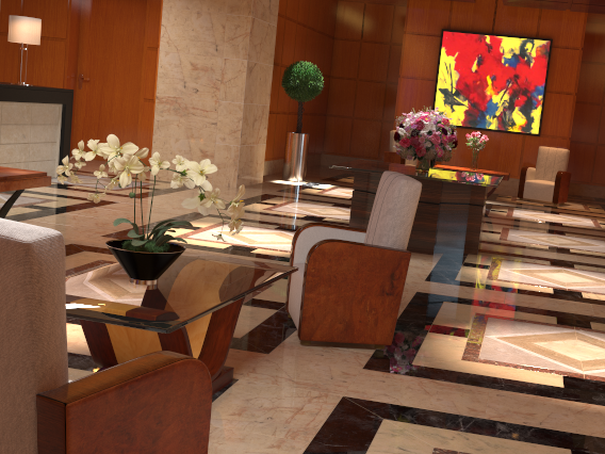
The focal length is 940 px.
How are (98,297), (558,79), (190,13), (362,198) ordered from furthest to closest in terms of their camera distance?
(558,79) > (190,13) > (362,198) > (98,297)

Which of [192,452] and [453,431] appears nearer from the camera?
[192,452]

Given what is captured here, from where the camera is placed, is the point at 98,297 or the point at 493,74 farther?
the point at 493,74

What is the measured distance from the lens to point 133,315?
3.47 metres

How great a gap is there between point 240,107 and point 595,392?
30.2 feet

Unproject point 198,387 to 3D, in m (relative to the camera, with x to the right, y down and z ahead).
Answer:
(-0.29, 0.45, 2.66)

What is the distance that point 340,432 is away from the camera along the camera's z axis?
3869 millimetres

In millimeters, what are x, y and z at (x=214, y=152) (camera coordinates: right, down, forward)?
(-1236, -1046, 13465)

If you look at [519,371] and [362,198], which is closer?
[519,371]

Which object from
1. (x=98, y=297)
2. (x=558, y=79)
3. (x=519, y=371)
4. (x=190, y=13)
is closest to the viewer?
(x=98, y=297)

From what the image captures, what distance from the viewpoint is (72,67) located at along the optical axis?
15487mm

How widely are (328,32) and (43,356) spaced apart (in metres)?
17.5

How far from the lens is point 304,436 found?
378 centimetres

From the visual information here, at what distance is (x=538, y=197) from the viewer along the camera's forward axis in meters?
16.1

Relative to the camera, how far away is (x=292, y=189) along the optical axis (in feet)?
46.4

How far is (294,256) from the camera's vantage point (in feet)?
18.7

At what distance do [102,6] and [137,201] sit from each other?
19.1ft

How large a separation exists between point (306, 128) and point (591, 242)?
8242 millimetres

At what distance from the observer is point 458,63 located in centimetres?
1706

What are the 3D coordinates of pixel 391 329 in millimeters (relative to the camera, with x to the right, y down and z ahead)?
(492, 568, 5188)

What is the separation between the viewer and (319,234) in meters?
5.69

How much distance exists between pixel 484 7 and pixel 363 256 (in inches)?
505

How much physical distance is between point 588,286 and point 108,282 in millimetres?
5231
